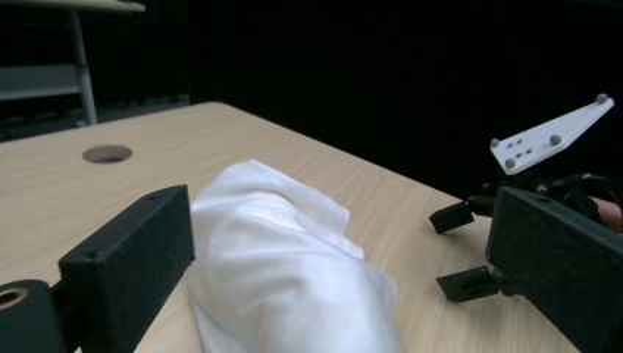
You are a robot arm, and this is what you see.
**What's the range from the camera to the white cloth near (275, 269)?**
approximately 0.165 metres

